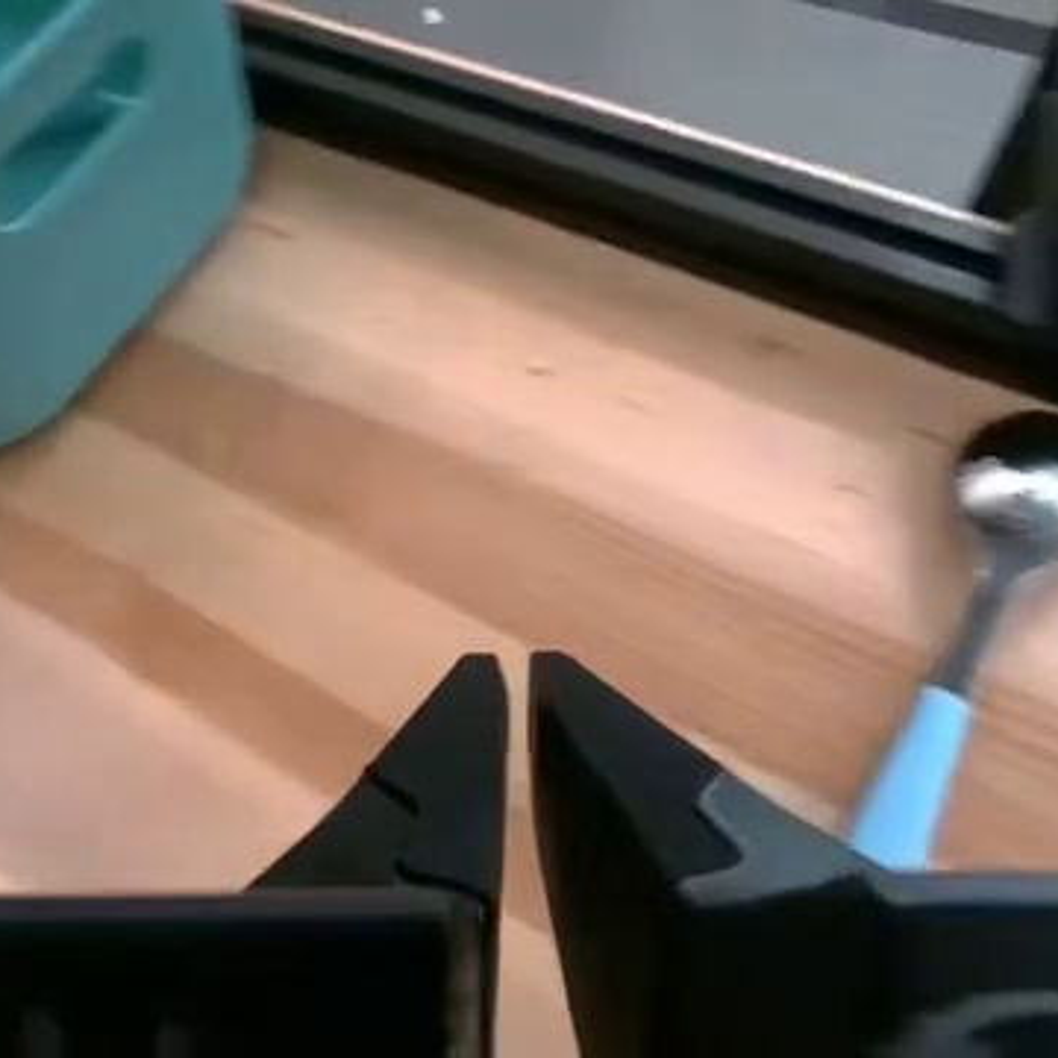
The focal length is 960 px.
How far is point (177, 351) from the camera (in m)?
0.229
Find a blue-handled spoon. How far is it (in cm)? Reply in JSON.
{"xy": [1038, 480], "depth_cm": 17.7}
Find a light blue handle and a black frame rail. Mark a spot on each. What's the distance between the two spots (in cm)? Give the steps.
Light blue handle: at (900, 809), depth ≈ 15.5 cm
Black frame rail: at (874, 260), depth ≈ 19.5 cm
Difference in the image plane ≈ 10.2 cm
Depth difference = 19.5 - 15.5 = 4.0 cm
Distance = √(difference in the image plane² + depth difference²) = √(10.2² + 4.0²) = 11.0 cm
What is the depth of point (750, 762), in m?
0.169
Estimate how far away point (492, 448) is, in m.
0.205
